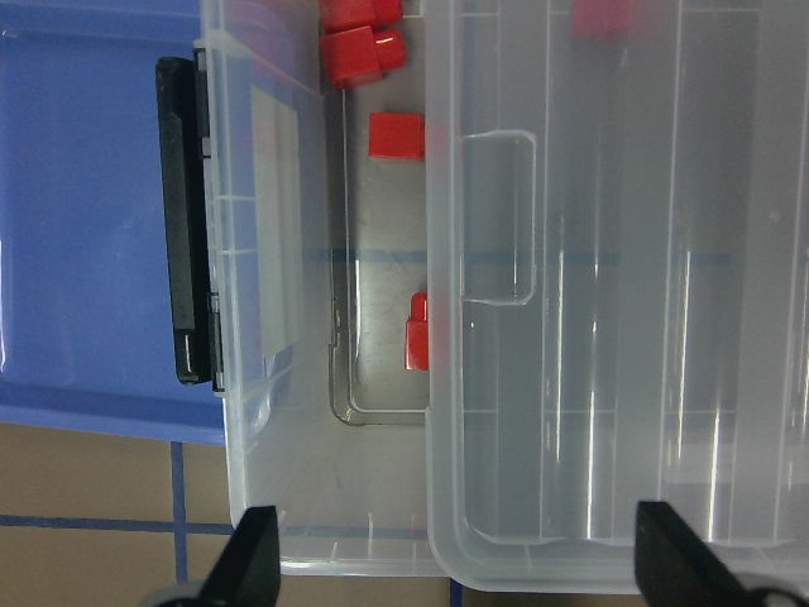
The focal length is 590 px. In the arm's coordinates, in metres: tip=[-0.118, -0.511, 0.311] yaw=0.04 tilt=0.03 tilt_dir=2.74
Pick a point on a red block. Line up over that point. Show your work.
Red block: at (395, 133)
Where the gripper would land: (437, 339)
Offset right in the picture ~ -0.028 m
Offset up in the picture ~ 0.153 m
Picture right, in the arm's axes = (cos(yaw), sin(yaw)) = (cos(0.04), sin(0.04)) = (0.999, 0.040)
Picture up, in the arm's axes = (-sin(yaw), cos(yaw)) = (-0.040, 0.999)
Move = offset right * picture right + offset up * picture up = -0.028 * (0.999, 0.040) + 0.153 * (-0.040, 0.999) = (-0.034, 0.152) m
Target = tip + move = (-0.118, -0.511) + (-0.034, 0.152) = (-0.152, -0.359) m
Length of the move = sqrt((-0.034)**2 + 0.152**2) = 0.156 m
Lined up to begin with (within 0.02 m)? 0.156 >= 0.02, so no
